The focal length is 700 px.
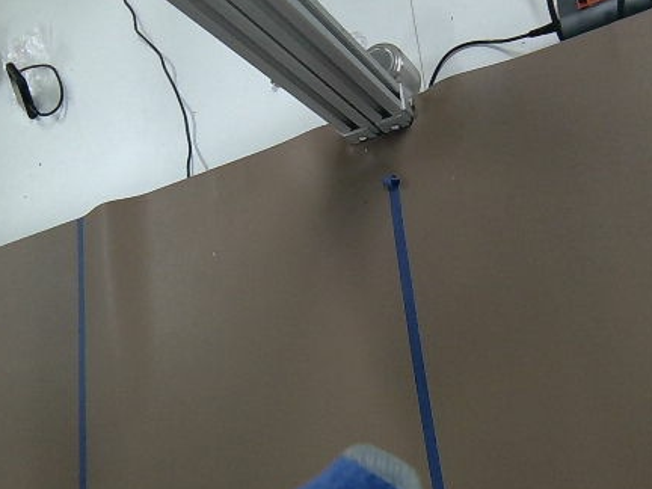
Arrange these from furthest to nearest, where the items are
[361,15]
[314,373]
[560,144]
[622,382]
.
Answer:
[361,15] > [314,373] > [560,144] > [622,382]

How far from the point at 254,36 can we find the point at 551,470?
382 millimetres

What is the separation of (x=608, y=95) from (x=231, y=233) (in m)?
0.379

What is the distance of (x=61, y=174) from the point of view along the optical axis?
3.430 feet

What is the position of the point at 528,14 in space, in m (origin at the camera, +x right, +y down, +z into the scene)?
(0.209, -0.237, 0.716)

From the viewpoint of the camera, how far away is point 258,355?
66.9 cm

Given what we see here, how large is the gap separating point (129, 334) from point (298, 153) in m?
0.270

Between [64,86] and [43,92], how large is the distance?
0.149 feet

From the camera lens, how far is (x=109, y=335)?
0.776m

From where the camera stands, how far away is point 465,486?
1.767 ft

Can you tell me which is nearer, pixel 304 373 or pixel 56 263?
pixel 304 373

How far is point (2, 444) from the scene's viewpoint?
2.711ft

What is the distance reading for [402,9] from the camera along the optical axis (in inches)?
31.57

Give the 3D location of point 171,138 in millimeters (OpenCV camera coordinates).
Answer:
(-204, -141, 949)

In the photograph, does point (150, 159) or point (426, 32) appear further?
point (150, 159)

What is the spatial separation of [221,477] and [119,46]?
0.667 m

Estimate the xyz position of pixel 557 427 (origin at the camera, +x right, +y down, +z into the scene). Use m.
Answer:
(0.175, 0.139, 0.513)

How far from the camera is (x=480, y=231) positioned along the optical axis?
58.1cm

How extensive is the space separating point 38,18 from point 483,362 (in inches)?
37.72

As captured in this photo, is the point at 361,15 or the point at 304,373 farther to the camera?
the point at 361,15

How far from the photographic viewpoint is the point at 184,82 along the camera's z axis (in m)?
0.959

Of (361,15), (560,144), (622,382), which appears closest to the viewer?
(622,382)

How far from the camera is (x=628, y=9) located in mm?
619
